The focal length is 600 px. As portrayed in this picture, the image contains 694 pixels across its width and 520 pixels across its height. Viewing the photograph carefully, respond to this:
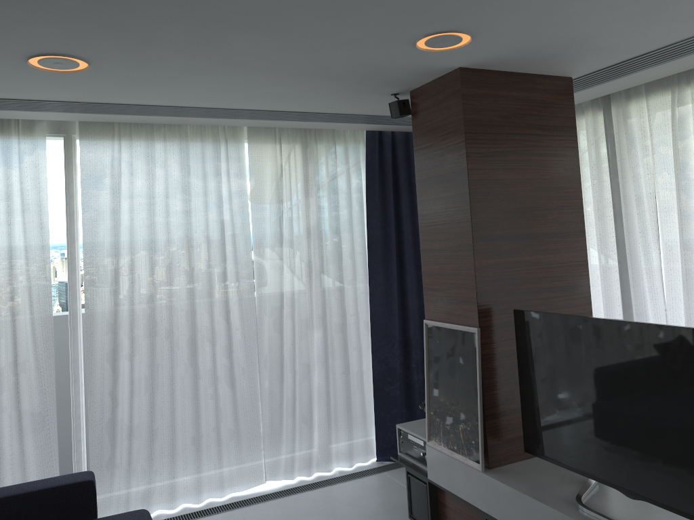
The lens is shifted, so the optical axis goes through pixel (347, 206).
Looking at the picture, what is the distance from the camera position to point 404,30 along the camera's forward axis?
253cm

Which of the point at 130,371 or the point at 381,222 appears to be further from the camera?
the point at 381,222

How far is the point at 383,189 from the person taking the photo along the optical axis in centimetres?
478

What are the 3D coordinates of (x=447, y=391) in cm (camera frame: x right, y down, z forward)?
(55, 100, 325)

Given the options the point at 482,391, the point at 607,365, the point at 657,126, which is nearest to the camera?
the point at 607,365

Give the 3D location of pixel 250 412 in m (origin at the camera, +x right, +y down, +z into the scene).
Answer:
(-0.68, 1.44, 4.19)

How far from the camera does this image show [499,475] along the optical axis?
2.90 m

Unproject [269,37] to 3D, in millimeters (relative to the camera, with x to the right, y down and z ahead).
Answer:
(-326, -711, 2516)

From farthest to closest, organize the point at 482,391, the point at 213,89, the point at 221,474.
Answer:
the point at 221,474 → the point at 213,89 → the point at 482,391

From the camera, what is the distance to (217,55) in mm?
2700

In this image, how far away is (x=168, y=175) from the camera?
13.4 ft

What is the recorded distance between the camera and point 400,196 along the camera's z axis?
190 inches

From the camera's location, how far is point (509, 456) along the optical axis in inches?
120

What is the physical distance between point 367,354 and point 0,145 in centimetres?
292

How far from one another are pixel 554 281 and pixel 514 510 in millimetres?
1175

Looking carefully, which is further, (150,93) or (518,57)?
(150,93)

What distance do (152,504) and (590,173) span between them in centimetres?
367

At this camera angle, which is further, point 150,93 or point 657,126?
point 657,126

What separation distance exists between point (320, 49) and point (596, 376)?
1867 mm

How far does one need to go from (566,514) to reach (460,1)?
211 centimetres

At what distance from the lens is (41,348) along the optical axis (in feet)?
12.2

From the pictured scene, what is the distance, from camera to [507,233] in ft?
10.4

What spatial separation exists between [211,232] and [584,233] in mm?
2432
